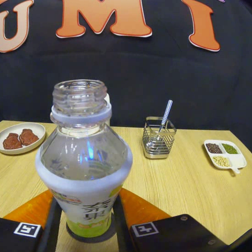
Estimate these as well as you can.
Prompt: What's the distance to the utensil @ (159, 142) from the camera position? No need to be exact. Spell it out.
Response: Four hundred twelve millimetres.

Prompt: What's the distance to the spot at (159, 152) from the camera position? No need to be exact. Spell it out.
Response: Four hundred seven millimetres.

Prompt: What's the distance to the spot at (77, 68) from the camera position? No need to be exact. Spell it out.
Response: Five hundred three millimetres.

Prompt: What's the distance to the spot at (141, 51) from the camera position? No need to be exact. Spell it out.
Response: Four hundred sixty-four millimetres.

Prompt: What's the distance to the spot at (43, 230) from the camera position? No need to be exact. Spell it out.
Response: Sixty-one millimetres.

